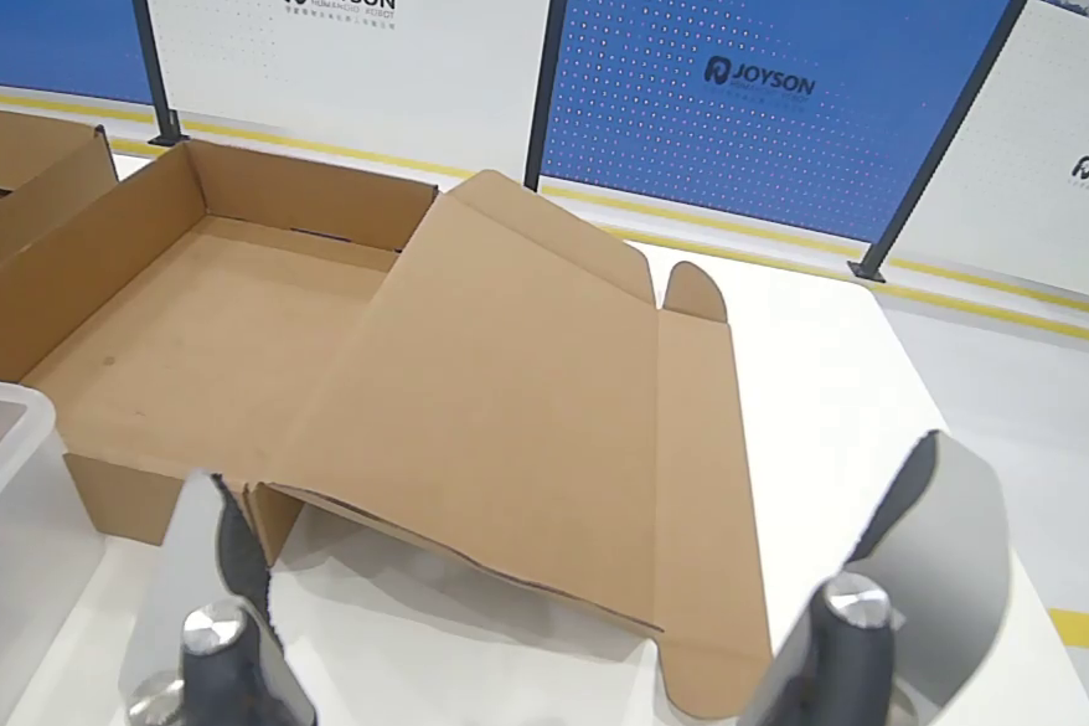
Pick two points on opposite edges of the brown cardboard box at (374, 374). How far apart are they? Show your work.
True size ≈ 48.0 cm
Opposite edges: (9, 260), (749, 492)
Size in pixels = √((749 − 9)² + (492 − 260)²) = 776 px
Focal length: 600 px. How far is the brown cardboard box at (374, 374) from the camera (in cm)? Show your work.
Depth = focal length × true size / size in pixels = 600 × 48.0 / 776 = 37.1 cm
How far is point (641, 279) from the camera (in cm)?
50.9
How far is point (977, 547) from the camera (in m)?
0.082
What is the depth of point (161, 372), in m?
0.376
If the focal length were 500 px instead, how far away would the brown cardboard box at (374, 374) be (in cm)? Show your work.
Depth = focal length × true size / size in pixels = 500 × 48.0 / 776 = 30.9 cm
